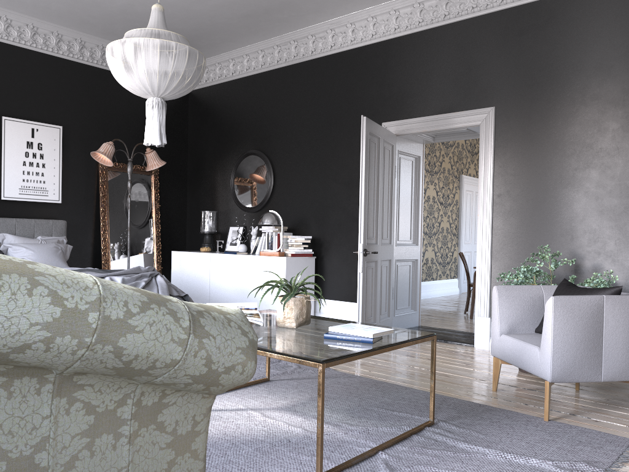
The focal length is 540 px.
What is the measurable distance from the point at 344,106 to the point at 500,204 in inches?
96.3

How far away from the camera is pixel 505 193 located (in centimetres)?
559

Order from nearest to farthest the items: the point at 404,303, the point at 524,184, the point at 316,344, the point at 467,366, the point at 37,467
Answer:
1. the point at 37,467
2. the point at 316,344
3. the point at 467,366
4. the point at 524,184
5. the point at 404,303

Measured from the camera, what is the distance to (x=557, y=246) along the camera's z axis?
17.3 feet

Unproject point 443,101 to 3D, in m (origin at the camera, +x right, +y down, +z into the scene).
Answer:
(1.43, -1.61, 6.05)

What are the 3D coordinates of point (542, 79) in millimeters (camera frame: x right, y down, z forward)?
(2239, -1645, 5358)

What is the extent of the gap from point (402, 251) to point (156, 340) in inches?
224

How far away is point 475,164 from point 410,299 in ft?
20.5

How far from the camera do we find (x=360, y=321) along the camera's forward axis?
5535 millimetres

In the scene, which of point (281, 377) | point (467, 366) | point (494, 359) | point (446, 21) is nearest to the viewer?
point (494, 359)

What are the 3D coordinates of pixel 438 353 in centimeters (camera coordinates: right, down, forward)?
(124, 107, 544)

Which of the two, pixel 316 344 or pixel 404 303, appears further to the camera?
pixel 404 303

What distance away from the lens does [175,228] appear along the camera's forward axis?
29.4ft

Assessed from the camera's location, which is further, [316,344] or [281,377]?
[281,377]

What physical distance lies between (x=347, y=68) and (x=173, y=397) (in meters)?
6.16

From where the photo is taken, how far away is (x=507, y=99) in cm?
559

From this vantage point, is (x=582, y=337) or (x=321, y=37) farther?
(x=321, y=37)

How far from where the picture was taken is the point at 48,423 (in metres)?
1.20

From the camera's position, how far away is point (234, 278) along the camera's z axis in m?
7.33

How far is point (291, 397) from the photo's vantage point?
3.83m

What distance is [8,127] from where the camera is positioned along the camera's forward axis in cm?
693

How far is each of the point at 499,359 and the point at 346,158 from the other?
362cm

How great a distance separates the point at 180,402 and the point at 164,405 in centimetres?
5
